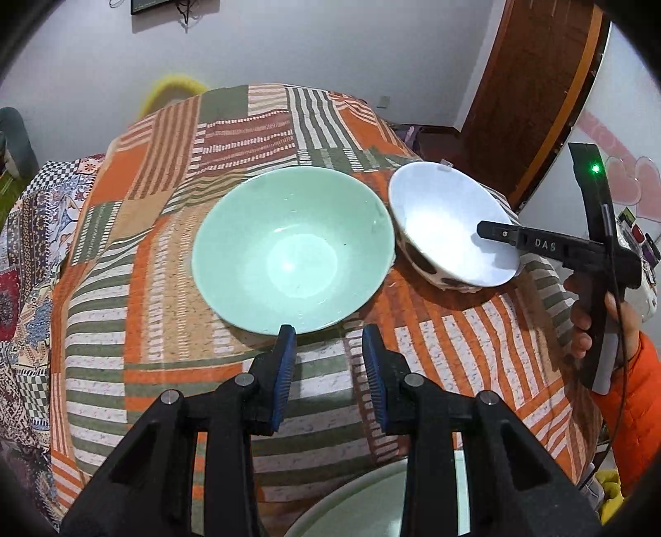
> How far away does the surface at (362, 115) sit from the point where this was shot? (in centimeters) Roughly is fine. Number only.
51
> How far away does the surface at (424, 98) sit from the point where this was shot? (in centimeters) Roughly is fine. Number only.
150
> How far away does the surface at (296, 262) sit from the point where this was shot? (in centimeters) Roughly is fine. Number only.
22
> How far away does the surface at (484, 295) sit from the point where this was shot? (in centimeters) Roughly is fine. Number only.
21
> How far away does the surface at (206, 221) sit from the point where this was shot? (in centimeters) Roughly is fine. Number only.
18
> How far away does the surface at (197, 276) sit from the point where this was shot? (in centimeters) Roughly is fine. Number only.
16
